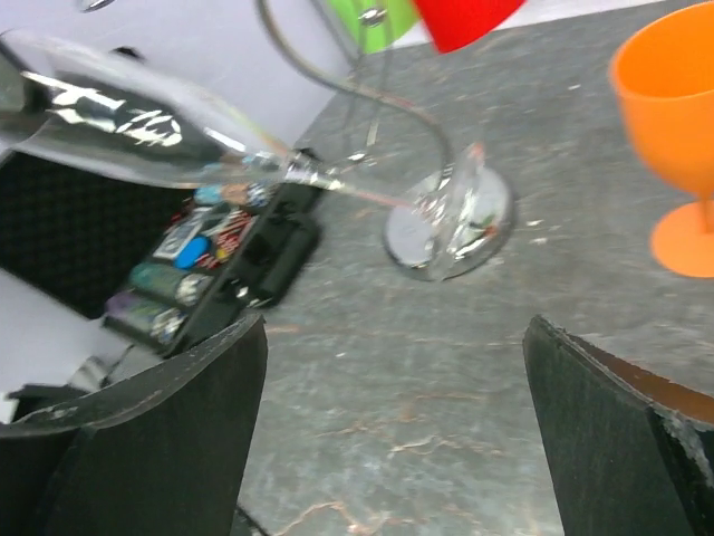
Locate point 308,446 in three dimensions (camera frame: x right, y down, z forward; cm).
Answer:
(-4.2, 16.0, 43.6)

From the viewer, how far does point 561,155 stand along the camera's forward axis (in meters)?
0.478

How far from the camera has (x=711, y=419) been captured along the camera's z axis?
0.213ft

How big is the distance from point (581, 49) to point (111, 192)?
2.142 feet

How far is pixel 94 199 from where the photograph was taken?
0.689 m

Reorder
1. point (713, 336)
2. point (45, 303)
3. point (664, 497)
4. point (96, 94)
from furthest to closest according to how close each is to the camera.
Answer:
point (45, 303) > point (713, 336) > point (96, 94) > point (664, 497)

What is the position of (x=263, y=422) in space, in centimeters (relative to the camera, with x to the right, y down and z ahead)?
(-9.1, 15.3, 48.5)

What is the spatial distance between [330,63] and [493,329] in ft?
2.421

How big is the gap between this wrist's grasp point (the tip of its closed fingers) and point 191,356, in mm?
62

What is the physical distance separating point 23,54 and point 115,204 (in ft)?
1.757

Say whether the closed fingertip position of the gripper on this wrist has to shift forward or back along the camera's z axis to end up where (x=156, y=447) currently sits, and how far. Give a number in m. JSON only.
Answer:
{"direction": "back", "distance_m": 0.064}

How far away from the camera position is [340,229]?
2.008ft

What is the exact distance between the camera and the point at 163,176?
222 mm

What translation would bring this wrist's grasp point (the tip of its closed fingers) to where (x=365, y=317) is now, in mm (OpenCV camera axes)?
(-2, 33, 345)

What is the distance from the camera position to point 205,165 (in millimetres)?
217

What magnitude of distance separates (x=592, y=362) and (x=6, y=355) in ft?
2.644

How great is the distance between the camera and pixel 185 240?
698 mm

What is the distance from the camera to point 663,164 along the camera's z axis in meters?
0.272

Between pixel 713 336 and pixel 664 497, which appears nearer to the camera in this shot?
pixel 664 497

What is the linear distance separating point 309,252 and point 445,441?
0.318 metres

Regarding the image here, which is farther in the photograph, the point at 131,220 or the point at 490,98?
the point at 131,220

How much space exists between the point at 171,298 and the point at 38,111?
1.418ft

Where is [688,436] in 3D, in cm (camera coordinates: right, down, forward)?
(4.5, 2.3, 6.1)

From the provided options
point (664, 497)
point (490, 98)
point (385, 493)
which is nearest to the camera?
point (664, 497)

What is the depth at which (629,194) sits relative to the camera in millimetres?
405

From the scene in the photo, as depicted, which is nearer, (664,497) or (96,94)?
(664,497)

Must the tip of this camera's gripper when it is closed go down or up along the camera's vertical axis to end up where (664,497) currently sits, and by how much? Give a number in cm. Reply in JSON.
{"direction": "down", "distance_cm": 1.7}
